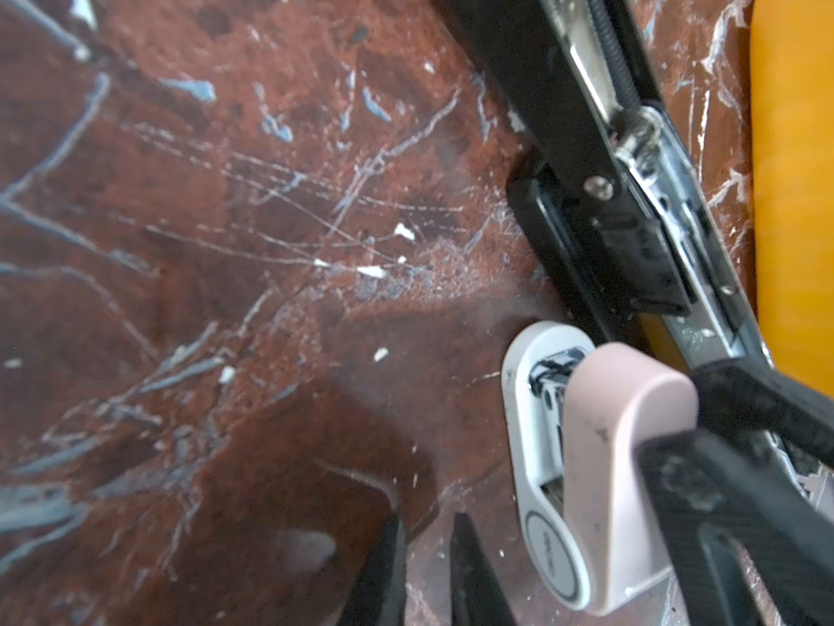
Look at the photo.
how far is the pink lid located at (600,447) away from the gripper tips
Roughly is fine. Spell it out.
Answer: forty-five millimetres
